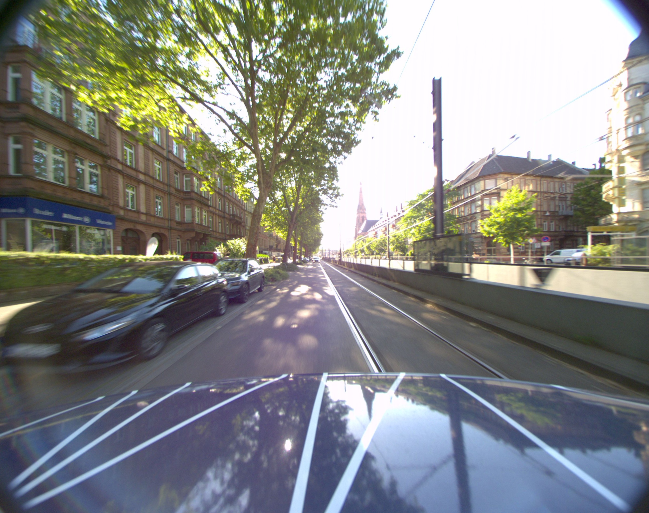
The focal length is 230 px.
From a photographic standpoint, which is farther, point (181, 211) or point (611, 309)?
point (181, 211)

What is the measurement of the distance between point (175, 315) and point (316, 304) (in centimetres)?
444

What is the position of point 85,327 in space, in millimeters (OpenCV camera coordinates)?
(-3187, 897, 3016)

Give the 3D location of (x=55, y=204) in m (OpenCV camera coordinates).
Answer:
(-14.97, -3.01, 12.61)

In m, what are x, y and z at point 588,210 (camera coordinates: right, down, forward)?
(40.16, -7.36, 34.85)

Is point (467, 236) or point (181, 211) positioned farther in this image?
point (467, 236)

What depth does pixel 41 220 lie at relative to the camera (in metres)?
11.8

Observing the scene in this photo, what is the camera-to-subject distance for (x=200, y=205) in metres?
28.7

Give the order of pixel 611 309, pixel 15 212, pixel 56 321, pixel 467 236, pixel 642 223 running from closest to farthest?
1. pixel 56 321
2. pixel 611 309
3. pixel 15 212
4. pixel 642 223
5. pixel 467 236

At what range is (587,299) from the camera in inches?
389

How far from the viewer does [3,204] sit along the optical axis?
36.7 ft

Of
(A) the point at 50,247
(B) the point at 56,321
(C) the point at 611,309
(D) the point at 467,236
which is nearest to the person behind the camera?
(B) the point at 56,321

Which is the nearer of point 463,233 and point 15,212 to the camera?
point 15,212

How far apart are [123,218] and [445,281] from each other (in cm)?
2369

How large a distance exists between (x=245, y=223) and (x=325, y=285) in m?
43.3

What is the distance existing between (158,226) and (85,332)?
24340 mm

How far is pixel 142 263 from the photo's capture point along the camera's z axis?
1254cm

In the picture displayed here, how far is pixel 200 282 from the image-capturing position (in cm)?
533

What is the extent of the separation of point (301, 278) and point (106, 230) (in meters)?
13.7

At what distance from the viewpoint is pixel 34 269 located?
791 cm

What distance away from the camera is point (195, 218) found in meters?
27.4

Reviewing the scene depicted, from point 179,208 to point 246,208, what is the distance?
2638 centimetres

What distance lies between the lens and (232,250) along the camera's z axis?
2884cm
